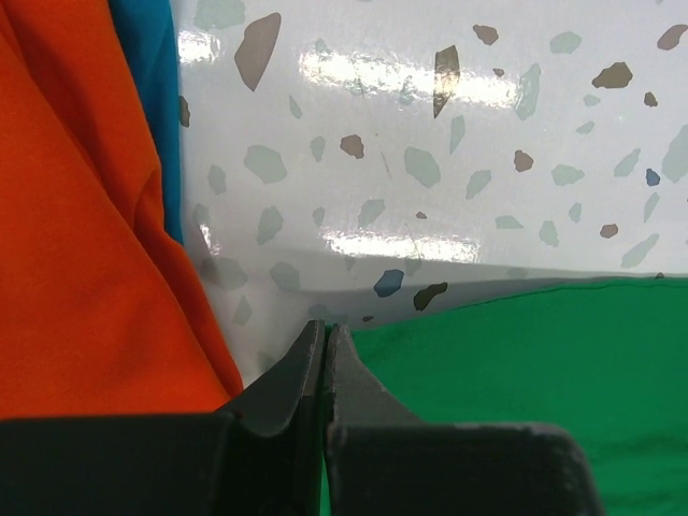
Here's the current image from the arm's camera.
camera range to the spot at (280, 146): 16.6 cm
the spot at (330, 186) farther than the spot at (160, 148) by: 2.5 cm
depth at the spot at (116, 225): 12.7 cm
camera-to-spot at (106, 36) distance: 11.9 cm
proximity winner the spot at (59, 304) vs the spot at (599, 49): the spot at (59, 304)
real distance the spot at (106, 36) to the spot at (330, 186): 9.0 cm
